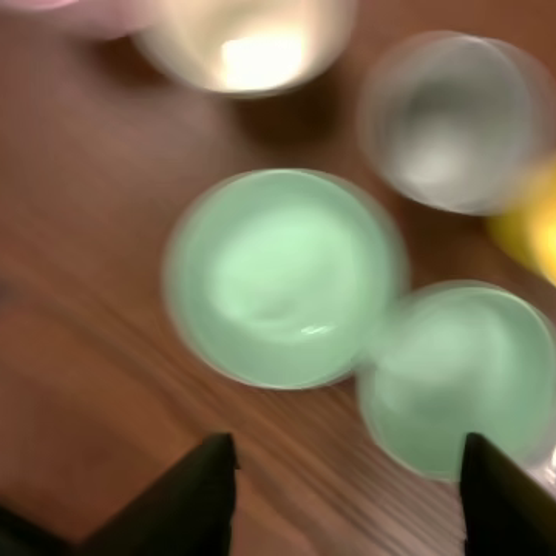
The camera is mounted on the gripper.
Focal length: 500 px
Operator: With 40 cm more along my pointing direction, would I still be short of the mint green bowl @ x=283, y=255? Reply YES or NO.
Robot: NO
Operator: Lateral shift needed to align the end effector with the mint green bowl @ x=283, y=255?
Robot: From here, 4.2 cm left.
